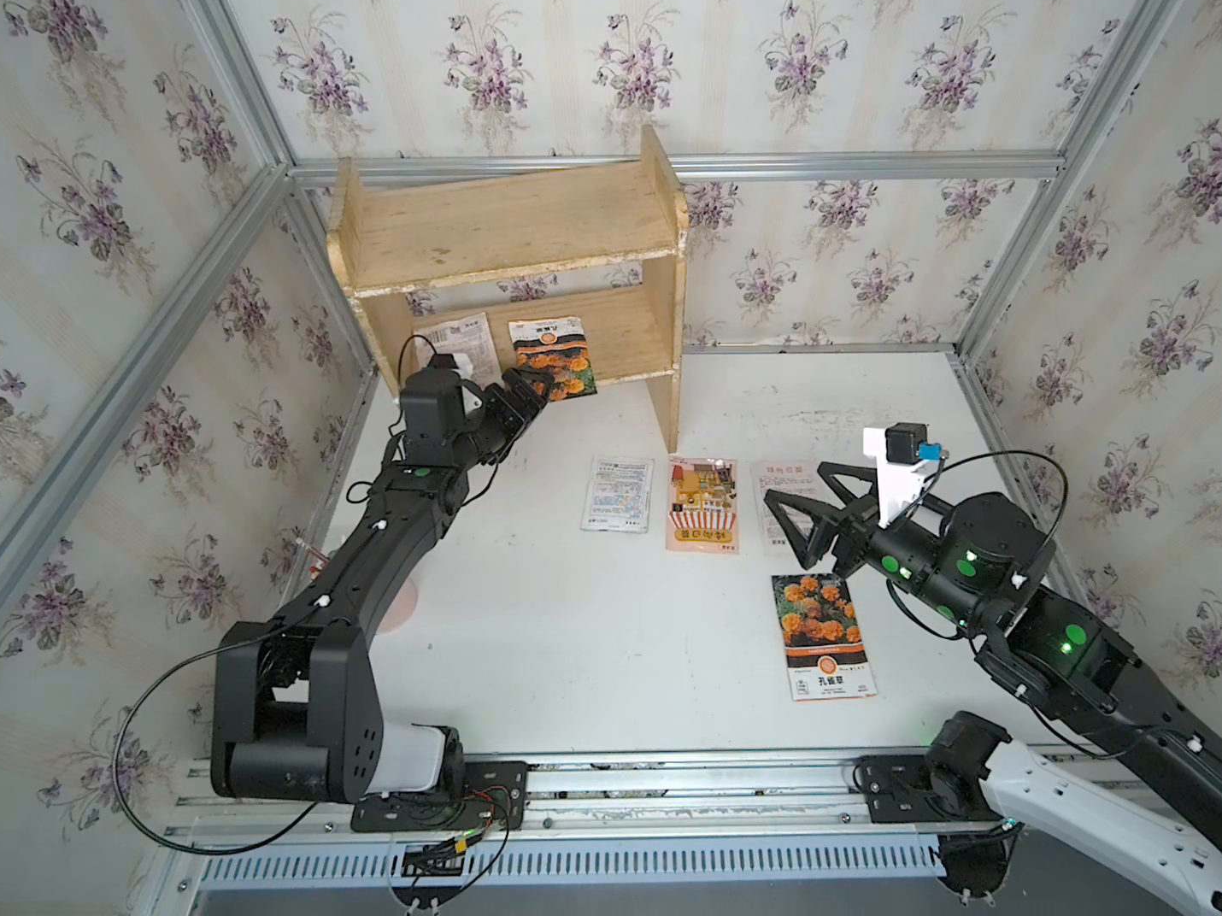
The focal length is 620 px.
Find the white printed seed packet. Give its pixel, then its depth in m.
(620, 488), 1.027 m
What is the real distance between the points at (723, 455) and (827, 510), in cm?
53.6
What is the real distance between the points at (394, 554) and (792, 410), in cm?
77.7
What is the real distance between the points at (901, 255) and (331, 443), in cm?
108.0
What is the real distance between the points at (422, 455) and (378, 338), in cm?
18.4
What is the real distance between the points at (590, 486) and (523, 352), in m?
0.254
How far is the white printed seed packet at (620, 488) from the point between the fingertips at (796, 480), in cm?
43.3
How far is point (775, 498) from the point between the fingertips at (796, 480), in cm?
5.3
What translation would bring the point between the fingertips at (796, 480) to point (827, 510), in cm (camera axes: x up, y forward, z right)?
-1.5, -9.6, 0.5
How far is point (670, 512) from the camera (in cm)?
99.9
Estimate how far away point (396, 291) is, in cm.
70.6
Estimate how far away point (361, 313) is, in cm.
72.0
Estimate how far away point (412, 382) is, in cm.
66.2
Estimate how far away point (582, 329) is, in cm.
95.8
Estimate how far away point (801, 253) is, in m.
1.121
